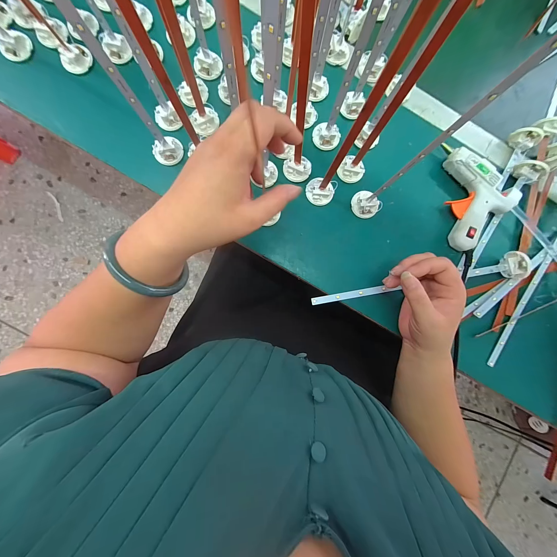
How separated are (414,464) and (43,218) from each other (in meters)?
1.420

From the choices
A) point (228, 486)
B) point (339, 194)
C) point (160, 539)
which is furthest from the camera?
point (339, 194)

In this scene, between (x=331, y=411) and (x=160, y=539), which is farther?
(x=331, y=411)

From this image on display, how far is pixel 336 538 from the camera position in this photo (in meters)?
0.138

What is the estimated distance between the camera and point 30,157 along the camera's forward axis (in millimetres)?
995

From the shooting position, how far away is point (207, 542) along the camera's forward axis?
0.383ft

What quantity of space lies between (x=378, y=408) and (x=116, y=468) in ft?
0.694

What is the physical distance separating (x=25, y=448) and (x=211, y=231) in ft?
0.492

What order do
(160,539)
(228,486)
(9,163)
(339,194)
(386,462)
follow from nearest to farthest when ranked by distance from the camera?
(160,539) → (228,486) → (386,462) → (339,194) → (9,163)

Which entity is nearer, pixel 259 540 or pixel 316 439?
pixel 259 540

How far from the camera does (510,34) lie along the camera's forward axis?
0.364 meters

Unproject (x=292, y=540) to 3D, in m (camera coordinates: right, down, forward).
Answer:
(0.008, 0.143, 0.129)

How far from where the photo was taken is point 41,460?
0.111 m

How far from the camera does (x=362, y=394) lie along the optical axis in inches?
9.25

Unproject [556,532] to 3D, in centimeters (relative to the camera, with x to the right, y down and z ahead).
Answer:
(119.4, 109.2, 102.0)

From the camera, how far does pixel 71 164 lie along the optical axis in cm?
99.3

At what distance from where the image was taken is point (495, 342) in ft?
1.124

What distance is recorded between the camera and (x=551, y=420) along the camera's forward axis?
341 millimetres

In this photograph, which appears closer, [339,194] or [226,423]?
[226,423]

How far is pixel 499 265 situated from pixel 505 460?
4.237 ft

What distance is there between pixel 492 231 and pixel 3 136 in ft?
5.511

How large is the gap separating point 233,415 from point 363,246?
269 millimetres

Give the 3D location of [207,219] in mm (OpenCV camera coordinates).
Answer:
(-53, -44, 175)
